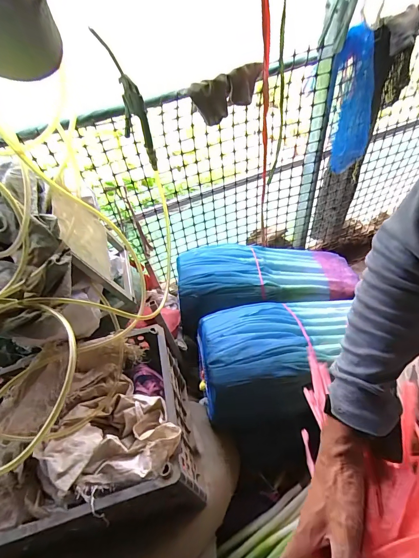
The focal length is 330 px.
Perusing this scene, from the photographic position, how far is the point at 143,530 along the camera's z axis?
69.2 cm

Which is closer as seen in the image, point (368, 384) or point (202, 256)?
point (368, 384)

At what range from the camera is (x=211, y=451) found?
31.63 inches

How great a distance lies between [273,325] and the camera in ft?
2.853

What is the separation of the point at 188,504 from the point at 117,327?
421 millimetres

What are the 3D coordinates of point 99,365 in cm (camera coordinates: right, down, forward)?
(-24.9, 19.7, 73.9)

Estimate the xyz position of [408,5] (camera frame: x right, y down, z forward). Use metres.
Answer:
(0.469, -0.646, 0.770)

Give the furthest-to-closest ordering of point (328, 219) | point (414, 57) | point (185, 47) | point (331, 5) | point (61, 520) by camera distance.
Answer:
point (328, 219)
point (414, 57)
point (331, 5)
point (185, 47)
point (61, 520)

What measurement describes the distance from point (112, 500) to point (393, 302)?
531 mm

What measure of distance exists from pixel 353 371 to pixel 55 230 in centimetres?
55.6

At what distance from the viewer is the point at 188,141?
84.9 cm

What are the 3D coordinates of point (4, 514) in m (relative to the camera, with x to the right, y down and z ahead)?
(-0.382, 0.438, 0.607)

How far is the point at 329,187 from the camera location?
1.108 metres

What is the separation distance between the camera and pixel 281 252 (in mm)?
1174

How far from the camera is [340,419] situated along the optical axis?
1.175ft

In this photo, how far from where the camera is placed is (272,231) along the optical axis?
1.197m

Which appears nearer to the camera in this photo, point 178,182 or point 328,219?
point 178,182

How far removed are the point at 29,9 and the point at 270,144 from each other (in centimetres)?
68.6

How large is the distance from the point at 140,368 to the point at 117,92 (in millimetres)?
626

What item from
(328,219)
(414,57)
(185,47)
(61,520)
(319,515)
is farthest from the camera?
(328,219)

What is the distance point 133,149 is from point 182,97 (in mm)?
174

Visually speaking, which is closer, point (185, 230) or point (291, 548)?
point (291, 548)

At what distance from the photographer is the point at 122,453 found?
1.996 ft
